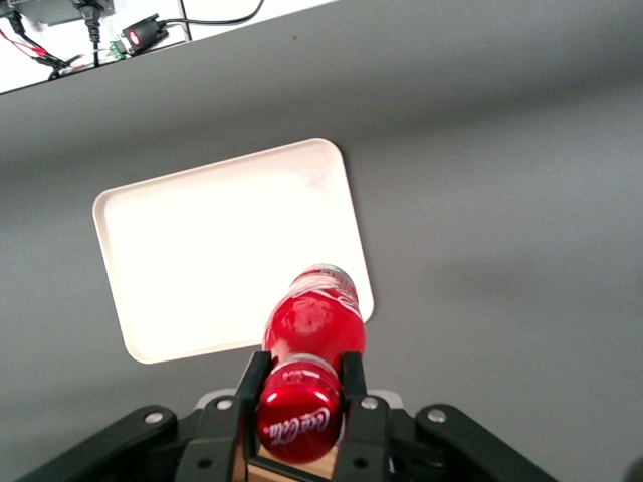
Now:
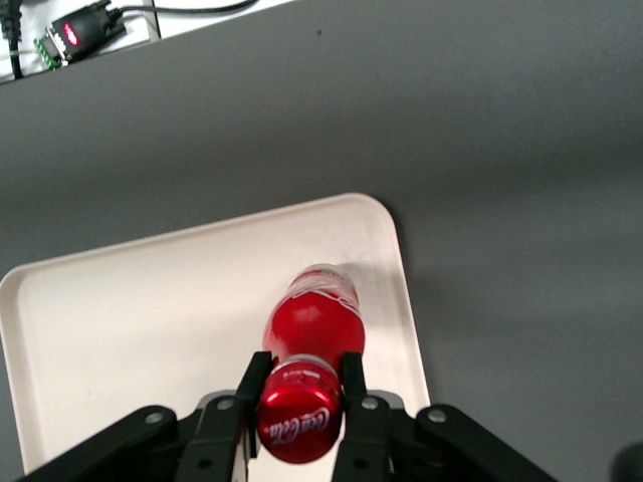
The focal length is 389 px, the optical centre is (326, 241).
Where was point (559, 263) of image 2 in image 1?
[438, 178]
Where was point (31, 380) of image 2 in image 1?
[116, 263]
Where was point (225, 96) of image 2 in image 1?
[236, 78]
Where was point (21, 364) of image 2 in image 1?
[109, 253]
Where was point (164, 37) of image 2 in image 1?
[194, 40]
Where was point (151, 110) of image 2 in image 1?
[188, 88]
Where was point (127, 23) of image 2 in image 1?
[169, 30]
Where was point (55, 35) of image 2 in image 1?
[124, 38]
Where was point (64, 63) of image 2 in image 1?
[128, 57]
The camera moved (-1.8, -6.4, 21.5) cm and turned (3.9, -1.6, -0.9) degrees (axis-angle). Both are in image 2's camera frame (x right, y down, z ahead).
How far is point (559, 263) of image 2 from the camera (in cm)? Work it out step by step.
In image 1: (438, 178)
Lens distortion: small
Corrected for the turn = (438, 178) rotated by (-3.9, 1.6, 0.9) degrees = (450, 206)
Shift in x = 450 - 559 = -109 px
Pixels from centre = 450 - 326 = 124 px
Depth = (focal length × move right - pixels from centre × move ahead) / shift = (389 × (-1.8) - 124 × 21.5) / (-109) = (-700.2 - 2666) / (-109) = -3366.2 / (-109) = 30.9 cm
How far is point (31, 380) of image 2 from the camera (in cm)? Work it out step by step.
In image 1: (116, 263)
Lens distortion: small
Corrected for the turn = (116, 263) rotated by (-3.9, 1.6, 0.9) degrees = (128, 286)
Shift in x = 128 - 31 = 97 px
Pixels from centre = 128 - 326 = -198 px
Depth = (focal length × move right - pixels from centre × move ahead) / shift = (389 × (-1.8) - (-198) × 21.5) / 97 = (-700.2 - (-4257)) / 97 = 3556.8 / 97 = 36.7 cm
